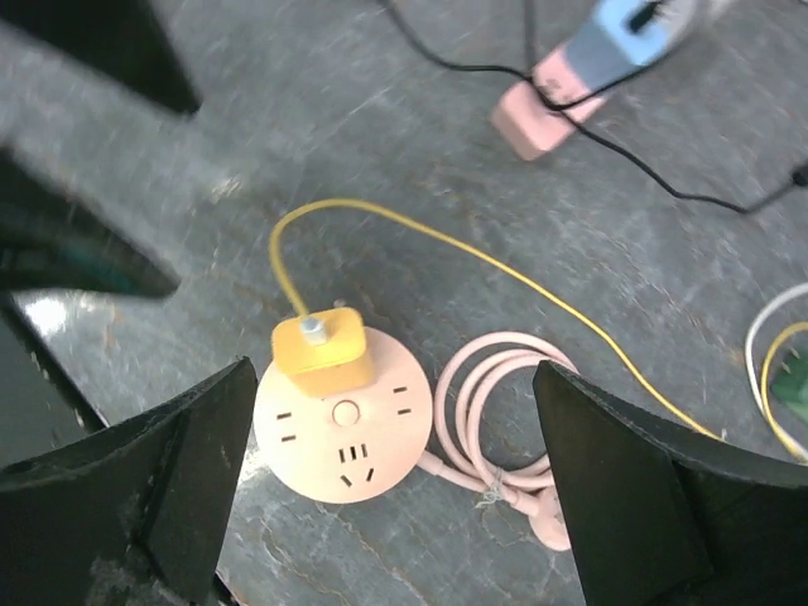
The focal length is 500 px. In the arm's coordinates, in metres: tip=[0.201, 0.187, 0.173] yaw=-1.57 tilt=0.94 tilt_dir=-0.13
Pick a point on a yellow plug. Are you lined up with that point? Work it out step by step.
Yellow plug: at (326, 362)
Where the gripper would land, going straight down: (367, 360)
Offset right in the picture ≈ -0.019 m
Offset up in the picture ≈ -0.001 m
Picture right, in the arm's axes = (cos(yaw), sin(yaw)) = (cos(-1.57), sin(-1.57)) = (0.001, -1.000)
Picture up, in the arm's axes = (-sin(yaw), cos(yaw)) = (1.000, 0.001)
Move = offset right × picture right + offset up × picture up = -0.019 × (0.001, -1.000) + (-0.001) × (1.000, 0.001) = (-0.001, 0.019) m
Target = tip + move = (0.201, 0.187) + (-0.001, 0.019) = (0.200, 0.206) m
Distance to move = √((-0.001)² + 0.019²) = 0.019 m
Lined up (within 0.02 m)? 0.019 < 0.02, so yes
